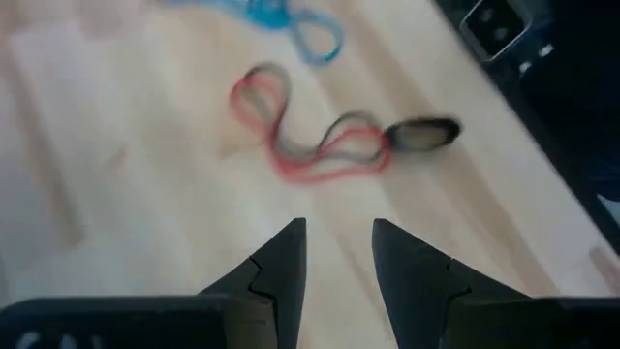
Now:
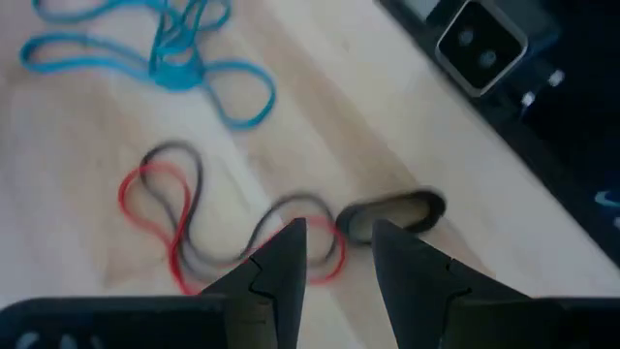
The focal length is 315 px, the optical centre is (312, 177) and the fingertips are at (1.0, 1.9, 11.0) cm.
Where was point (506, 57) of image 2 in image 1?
[513, 32]
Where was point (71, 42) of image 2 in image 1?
out of view
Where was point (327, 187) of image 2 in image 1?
[377, 109]
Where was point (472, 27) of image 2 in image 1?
[492, 8]
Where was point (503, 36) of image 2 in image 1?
[514, 16]
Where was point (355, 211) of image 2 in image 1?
[396, 128]
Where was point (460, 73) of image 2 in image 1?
[480, 43]
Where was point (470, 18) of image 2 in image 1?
[490, 1]
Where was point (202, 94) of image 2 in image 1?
[288, 37]
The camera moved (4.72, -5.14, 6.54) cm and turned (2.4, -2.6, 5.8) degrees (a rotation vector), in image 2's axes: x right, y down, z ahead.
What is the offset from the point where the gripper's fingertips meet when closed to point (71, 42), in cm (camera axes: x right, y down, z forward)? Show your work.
Match in image 1: out of view, so can't triangulate
Depth by eye ≈ 19.2 cm
Right of the camera ≈ -15.0 cm
Down from the camera ≈ -8.4 cm
Offset = (right, down, depth) - fingertips = (-15.0, -8.4, 19.2) - (1.0, 1.9, 11.0) = (-16.0, -10.3, 8.2) cm
Would the fingertips close on that exact spot? no
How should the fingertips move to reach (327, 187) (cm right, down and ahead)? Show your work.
Match in image 1: (377, 109)
Lens distortion: small
With the camera's turn undone = (377, 109) rotated by (-2.4, 2.6, -5.8) degrees = (385, 115)
Disparity in y = 115 - 187 = -72 px
Pixels from centre = 115 - 177 = -62 px
Depth = (focal length * move down - pixels from centre * move ahead) / disparity = (315 * (-5.14) - (-62) * 6.54) / (-72) = (-1619.1 - (-405.48)) / (-72) = -1213.62 / (-72) = 16.9 cm
Right of the camera = (x - centre x) * depth / focal length = (327 - 312) * 16.9 / 315 = 0.8 cm
Down from the camera = (y - centre y) * depth / focal length = (187 - 177) * 16.9 / 315 = 0.5 cm
Offset = (right, down, depth) - fingertips = (0.8, 0.5, 16.9) - (1.0, 1.9, 11.0) = (-0.2, -1.4, 5.9) cm
Would the fingertips close on that exact spot? no
